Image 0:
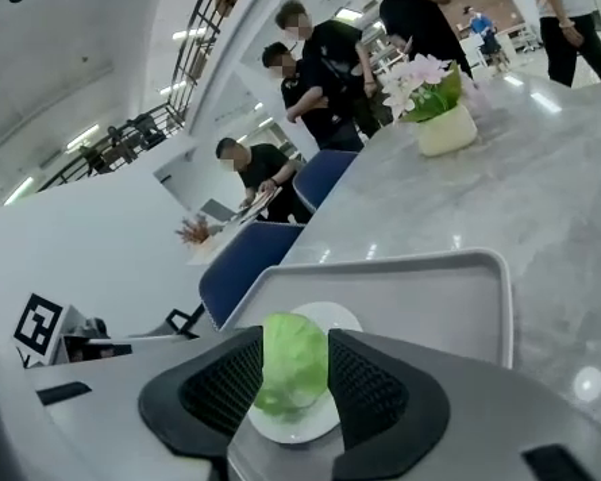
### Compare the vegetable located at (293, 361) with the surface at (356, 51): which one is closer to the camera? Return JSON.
{"answer": "vegetable located at (293, 361)"}

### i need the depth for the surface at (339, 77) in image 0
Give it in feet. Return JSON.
{"answer_ft": 4.0}

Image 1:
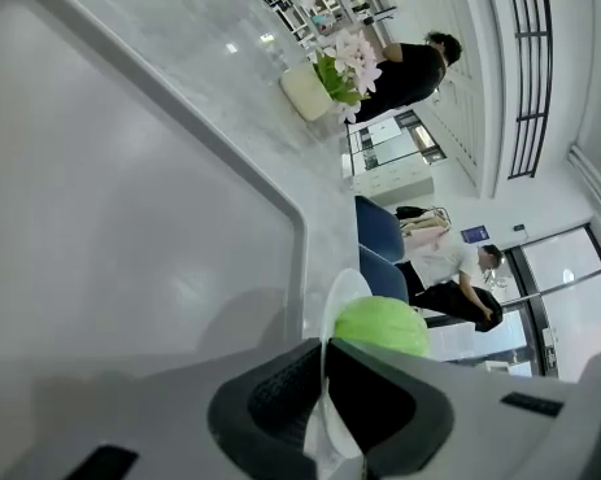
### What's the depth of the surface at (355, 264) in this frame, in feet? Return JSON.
{"answer_ft": 1.5}

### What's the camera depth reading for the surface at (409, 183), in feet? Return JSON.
{"answer_ft": 11.3}

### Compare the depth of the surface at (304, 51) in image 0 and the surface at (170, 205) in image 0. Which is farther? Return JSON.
{"answer": "surface at (170, 205) in image 0"}

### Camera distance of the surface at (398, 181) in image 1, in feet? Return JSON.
{"answer_ft": 11.8}

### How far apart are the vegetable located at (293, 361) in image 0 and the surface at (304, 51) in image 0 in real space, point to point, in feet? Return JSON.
{"answer_ft": 6.1}

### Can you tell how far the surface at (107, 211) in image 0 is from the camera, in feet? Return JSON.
{"answer_ft": 6.6}

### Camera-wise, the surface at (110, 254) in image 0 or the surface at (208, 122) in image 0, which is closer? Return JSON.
{"answer": "surface at (110, 254) in image 0"}

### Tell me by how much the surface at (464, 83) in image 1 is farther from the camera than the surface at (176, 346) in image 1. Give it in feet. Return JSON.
{"answer_ft": 6.3}

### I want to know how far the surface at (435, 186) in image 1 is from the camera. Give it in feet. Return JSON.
{"answer_ft": 11.6}

